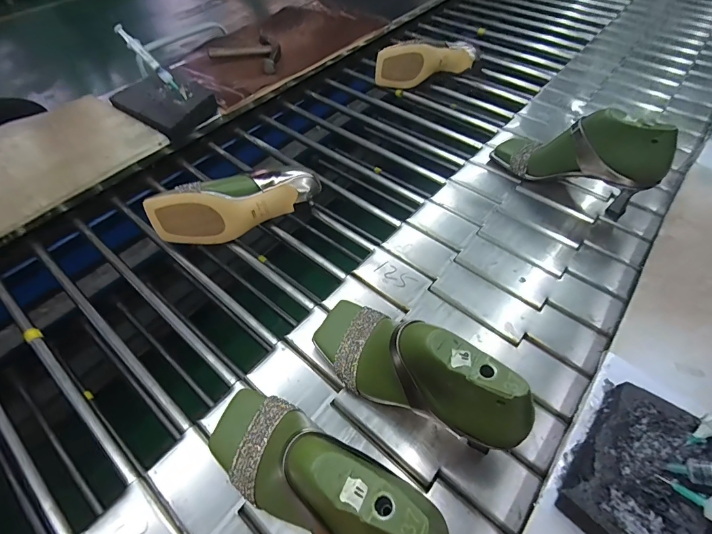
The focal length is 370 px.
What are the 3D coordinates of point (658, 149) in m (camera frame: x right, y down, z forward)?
(0.391, -0.152, 0.481)

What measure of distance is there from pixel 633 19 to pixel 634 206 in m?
0.826

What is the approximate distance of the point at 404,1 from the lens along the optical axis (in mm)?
1159

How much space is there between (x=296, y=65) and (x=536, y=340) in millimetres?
746

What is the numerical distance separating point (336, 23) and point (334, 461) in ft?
3.172

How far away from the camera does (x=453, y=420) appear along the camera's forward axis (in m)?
0.319

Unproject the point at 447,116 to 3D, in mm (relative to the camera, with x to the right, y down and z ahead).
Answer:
(189, -312, 767)

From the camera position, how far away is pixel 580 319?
46.2 cm

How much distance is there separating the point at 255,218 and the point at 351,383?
0.278 meters

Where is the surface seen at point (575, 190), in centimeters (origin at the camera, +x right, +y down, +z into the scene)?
(36.3, -12.6, 61.4)

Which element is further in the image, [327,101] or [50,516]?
[327,101]

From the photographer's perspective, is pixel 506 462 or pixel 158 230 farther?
pixel 158 230

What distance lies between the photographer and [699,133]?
26.97 inches

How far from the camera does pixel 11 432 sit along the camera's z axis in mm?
394

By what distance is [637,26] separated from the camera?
3.318ft

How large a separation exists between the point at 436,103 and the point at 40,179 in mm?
717

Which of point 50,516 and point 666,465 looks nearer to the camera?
point 666,465

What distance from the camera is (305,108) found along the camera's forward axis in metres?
0.786

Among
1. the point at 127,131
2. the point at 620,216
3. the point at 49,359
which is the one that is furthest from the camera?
the point at 127,131

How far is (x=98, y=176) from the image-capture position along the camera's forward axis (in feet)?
1.873

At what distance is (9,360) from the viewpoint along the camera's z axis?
2.081ft

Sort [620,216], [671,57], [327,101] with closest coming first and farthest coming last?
[620,216]
[327,101]
[671,57]

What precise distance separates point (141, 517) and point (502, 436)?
0.334 m
